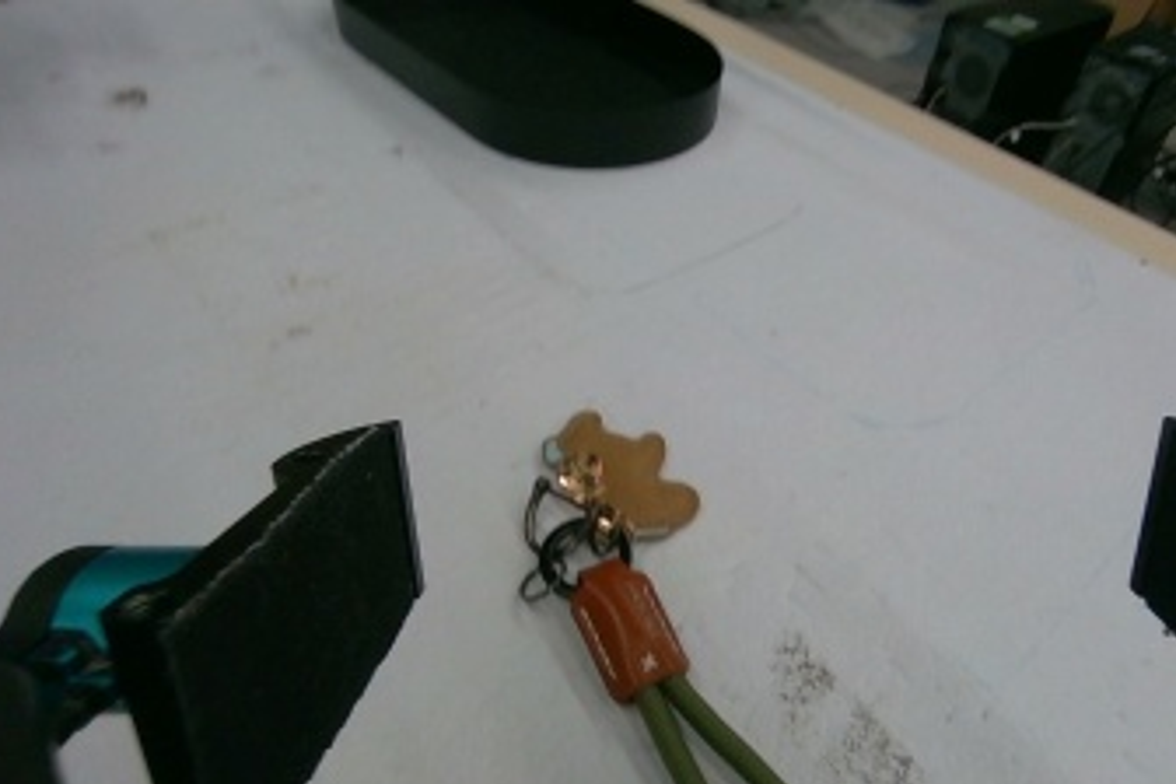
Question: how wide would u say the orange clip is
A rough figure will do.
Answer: 2 cm

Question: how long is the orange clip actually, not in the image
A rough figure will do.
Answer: 4 cm

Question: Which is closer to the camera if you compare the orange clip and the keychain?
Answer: the orange clip

